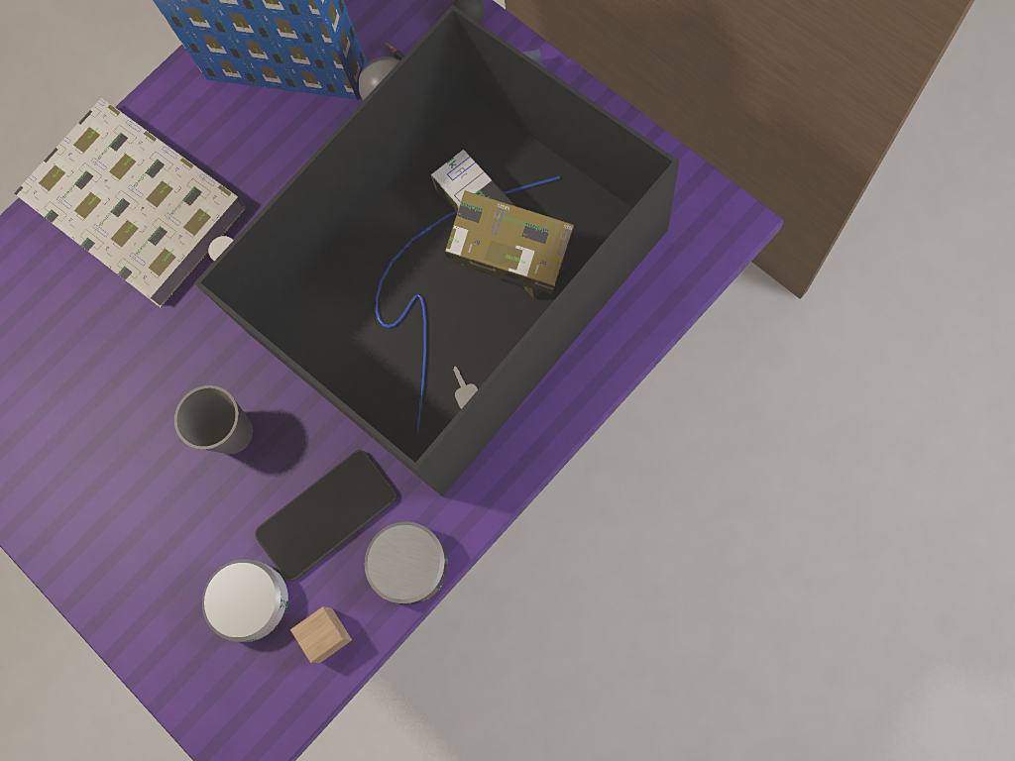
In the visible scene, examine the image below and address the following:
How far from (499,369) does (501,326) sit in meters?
0.194

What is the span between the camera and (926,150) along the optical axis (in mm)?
1998

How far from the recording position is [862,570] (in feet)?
5.907

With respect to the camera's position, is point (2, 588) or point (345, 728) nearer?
point (345, 728)

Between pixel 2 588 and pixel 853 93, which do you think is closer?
pixel 853 93

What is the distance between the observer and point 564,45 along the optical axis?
5.998ft

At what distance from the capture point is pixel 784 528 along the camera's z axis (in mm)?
1831

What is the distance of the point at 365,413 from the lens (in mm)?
1139

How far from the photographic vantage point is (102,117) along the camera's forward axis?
1237mm

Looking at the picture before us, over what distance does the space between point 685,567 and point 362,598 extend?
2.907ft

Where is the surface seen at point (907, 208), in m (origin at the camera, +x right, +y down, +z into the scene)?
(0.777, -0.334, 1.970)

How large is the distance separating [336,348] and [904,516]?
1155 mm

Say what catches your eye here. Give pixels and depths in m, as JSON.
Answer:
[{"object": "box", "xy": [508, 242], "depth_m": 1.040}, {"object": "cup", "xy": [212, 421], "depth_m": 1.143}]

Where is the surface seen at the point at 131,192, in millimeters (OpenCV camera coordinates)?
(-447, -223, 1206)

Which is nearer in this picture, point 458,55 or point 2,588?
point 458,55

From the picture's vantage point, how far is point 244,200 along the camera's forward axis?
122.5cm

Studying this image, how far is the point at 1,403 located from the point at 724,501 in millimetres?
1208

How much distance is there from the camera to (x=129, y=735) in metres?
1.834
